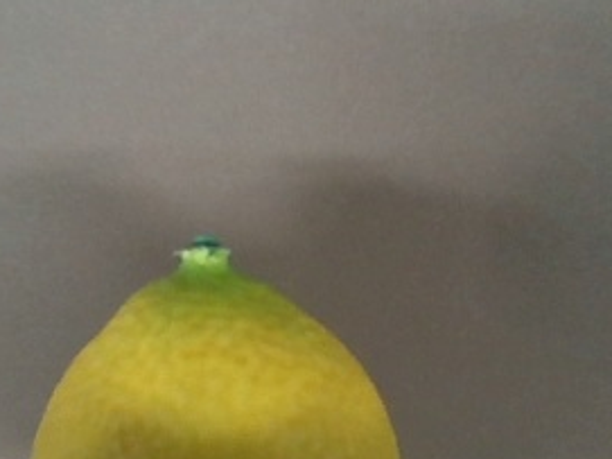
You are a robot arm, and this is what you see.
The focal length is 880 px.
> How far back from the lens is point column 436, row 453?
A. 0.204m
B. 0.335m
A
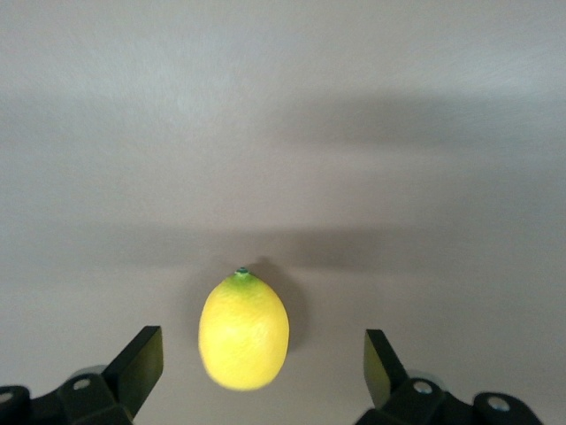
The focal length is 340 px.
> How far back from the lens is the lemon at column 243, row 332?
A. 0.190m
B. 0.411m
A
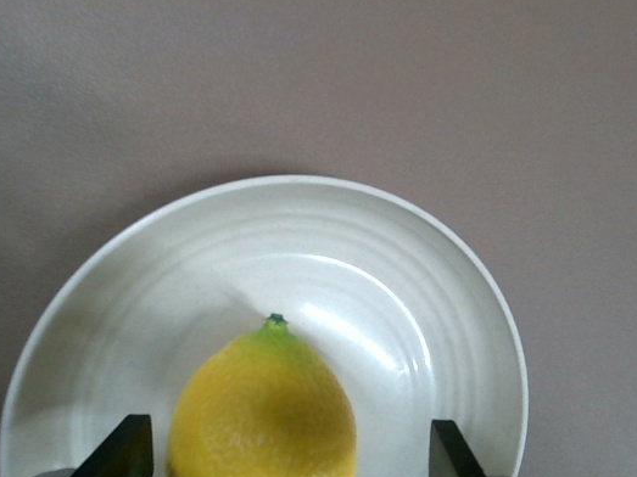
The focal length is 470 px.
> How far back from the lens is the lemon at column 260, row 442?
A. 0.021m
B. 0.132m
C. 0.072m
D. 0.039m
B
